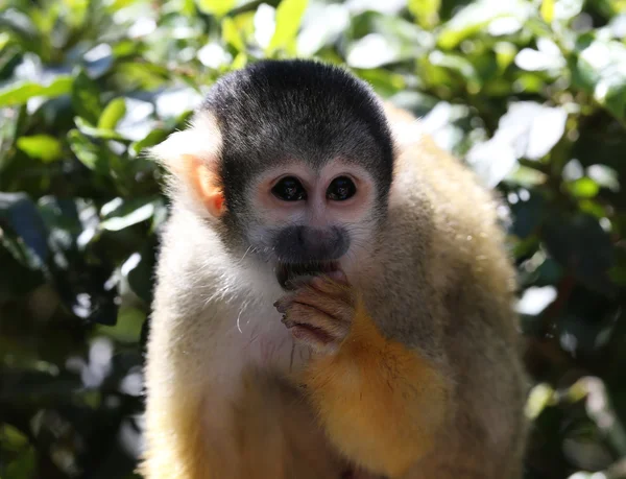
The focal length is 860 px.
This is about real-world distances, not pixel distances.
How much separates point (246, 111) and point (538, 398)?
2.10 metres

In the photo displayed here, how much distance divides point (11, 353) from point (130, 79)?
3.88ft

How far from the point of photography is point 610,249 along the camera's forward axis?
2896 millimetres

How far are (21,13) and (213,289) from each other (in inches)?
58.0

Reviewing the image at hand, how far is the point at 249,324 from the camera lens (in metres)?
2.60

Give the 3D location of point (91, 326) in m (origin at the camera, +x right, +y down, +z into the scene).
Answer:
(-0.80, 0.31, 3.08)

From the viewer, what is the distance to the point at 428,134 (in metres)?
2.92

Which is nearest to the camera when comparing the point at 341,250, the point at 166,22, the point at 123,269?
the point at 341,250

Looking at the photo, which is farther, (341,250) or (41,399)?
(41,399)

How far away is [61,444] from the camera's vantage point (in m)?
3.21

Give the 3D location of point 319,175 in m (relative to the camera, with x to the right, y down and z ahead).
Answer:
(0.02, -0.17, 2.23)

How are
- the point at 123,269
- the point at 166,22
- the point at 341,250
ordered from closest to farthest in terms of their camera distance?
the point at 341,250 → the point at 123,269 → the point at 166,22

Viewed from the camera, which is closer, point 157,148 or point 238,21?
point 157,148

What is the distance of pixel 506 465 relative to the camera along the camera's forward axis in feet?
9.21

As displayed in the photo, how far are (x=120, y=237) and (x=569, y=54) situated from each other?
62.6 inches

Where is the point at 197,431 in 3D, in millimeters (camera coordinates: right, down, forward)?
(-357, 594, 2648)

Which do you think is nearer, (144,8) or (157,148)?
(157,148)

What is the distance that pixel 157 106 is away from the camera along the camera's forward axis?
2836mm

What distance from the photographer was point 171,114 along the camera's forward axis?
279 cm

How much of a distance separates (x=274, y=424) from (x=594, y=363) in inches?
52.4

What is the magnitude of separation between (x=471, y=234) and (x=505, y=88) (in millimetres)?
680

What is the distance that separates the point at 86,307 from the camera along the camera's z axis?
2.69 meters

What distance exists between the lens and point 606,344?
10.5ft
